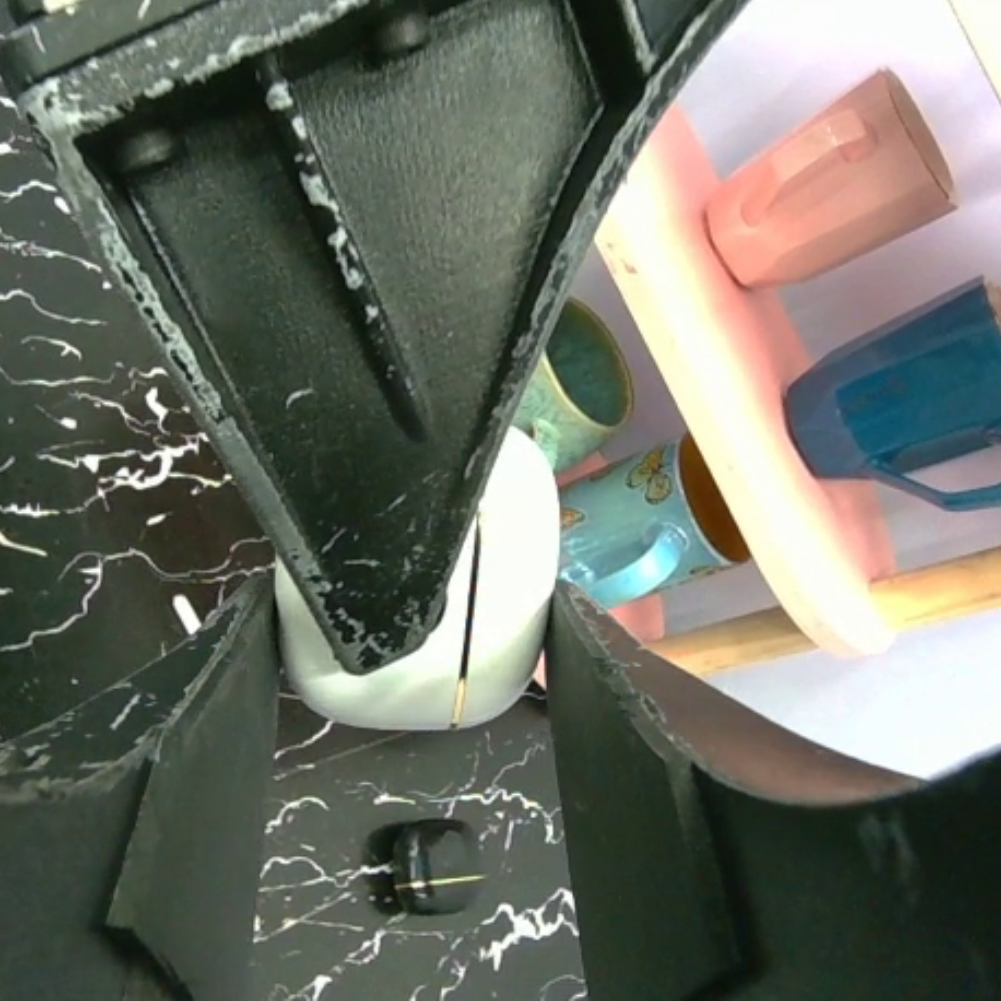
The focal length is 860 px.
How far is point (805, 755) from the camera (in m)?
0.07
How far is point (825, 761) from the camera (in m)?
0.07
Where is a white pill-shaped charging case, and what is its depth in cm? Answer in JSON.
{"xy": [438, 689], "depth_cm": 13.4}
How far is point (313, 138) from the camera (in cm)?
9.0
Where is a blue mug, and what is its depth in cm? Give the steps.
Pixel: (947, 383)
Edges: (879, 327), (973, 508)
Size in pixels = √((973 − 879)² + (508 − 327)²) = 204 px
True size ≈ 10.3 cm
Distance from the camera = focal length × true size / size in pixels = 860 × 10.3 / 204 = 43.4 cm
